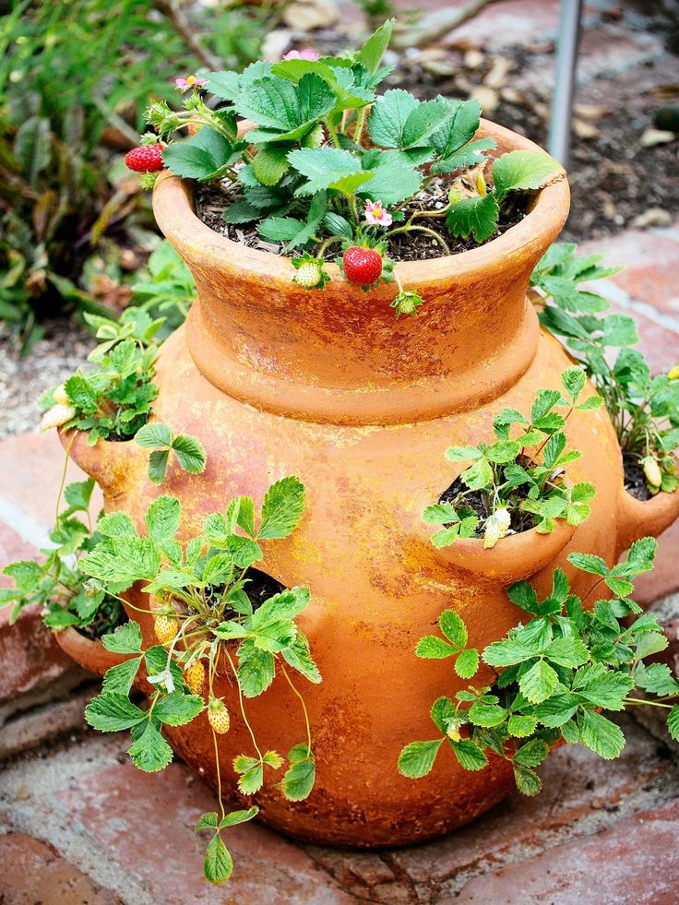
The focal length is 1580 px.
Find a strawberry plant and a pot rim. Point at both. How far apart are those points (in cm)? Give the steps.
Strawberry plant: at (339, 160), depth ≈ 100.9 cm
Pot rim: at (419, 270), depth ≈ 98.8 cm
Gap in the image plane ≈ 8.8 cm
Depth gap = 100.9 − 98.8 = 2.1 cm
Distance = √(gap in the image plane² + depth gap²) = √(8.8² + 2.1²) = 9.0 cm
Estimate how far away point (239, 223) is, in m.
1.100
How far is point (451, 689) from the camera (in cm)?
106.6
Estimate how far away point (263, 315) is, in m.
1.023
